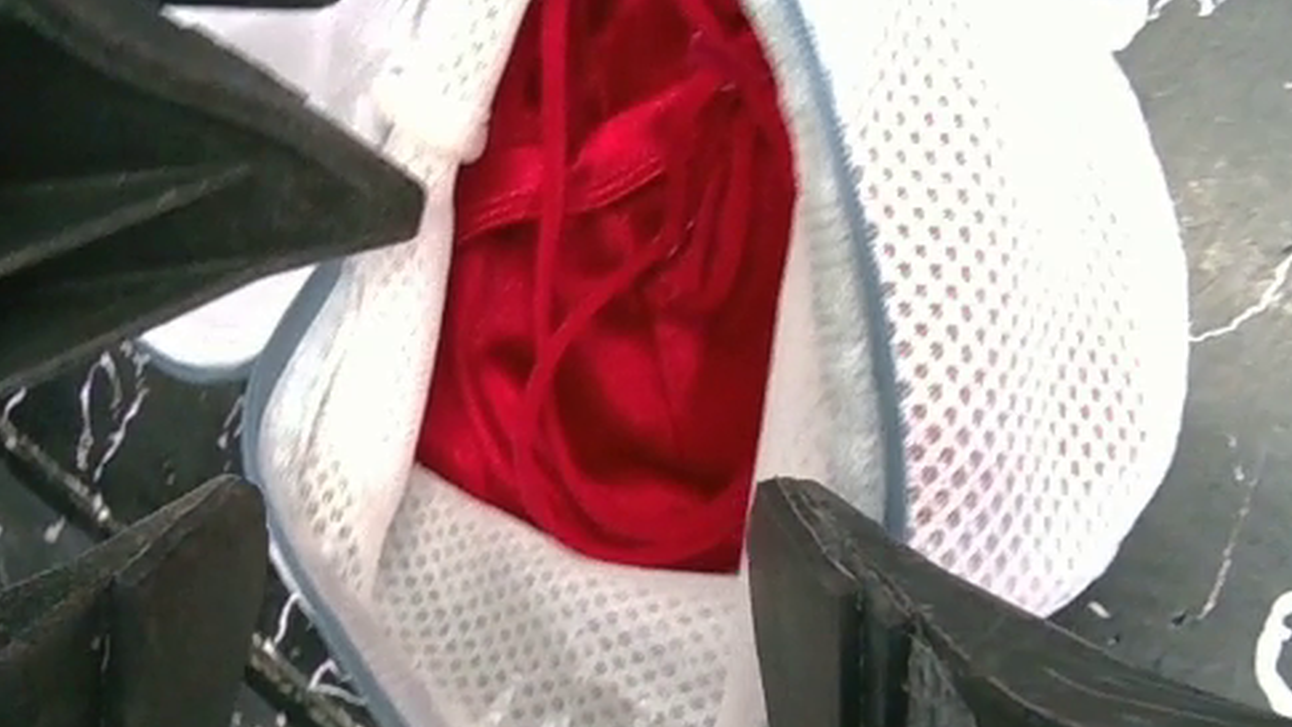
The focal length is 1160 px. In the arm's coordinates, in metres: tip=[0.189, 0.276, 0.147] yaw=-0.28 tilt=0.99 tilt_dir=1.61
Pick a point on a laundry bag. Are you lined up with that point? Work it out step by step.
Laundry bag: at (875, 251)
Spot straight below the gripper: (697, 471)
Error right in the picture: about 0.045 m
Error up in the picture: about 0.032 m
Picture right, in the arm's axes = (cos(yaw), sin(yaw)) = (cos(-0.28), sin(-0.28)) = (0.961, -0.276)
Picture up, in the arm's axes = (-sin(yaw), cos(yaw)) = (0.276, 0.961)
Move = error right * picture right + error up * picture up = 0.045 * (0.961, -0.276) + 0.032 * (0.276, 0.961) = (0.052, 0.018) m
Goal = tip + move = (0.189, 0.276) + (0.052, 0.018) = (0.241, 0.294) m
Length of the move = sqrt(0.052^2 + 0.018^2) = 0.055 m
Lined up (within 0.02 m)? 0.055 >= 0.02, so no
